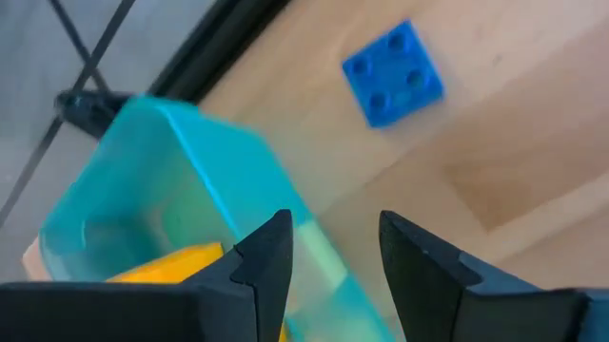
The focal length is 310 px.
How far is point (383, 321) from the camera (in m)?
0.15
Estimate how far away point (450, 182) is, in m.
0.13
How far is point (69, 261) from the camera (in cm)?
16.6
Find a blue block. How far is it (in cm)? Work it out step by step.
Pixel: (390, 71)
Edge pixels: (355, 94), (428, 57)
Apparent size = √((428 - 355)² + (94 - 57)²) = 82 px
Physical size ≈ 3.0 cm
Depth = focal length · physical size / apparent size = 310 · 3.0 / 82 = 11.3 cm
